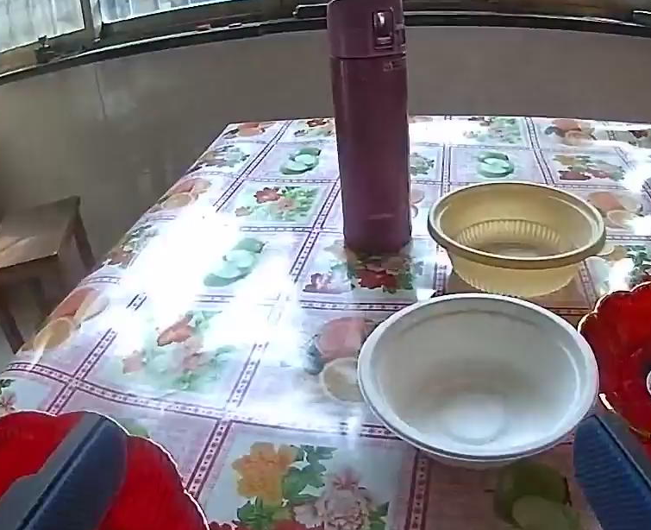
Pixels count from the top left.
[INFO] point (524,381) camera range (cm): 30.5
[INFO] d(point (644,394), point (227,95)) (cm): 139.8
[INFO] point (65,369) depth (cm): 35.9
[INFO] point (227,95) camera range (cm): 146.6
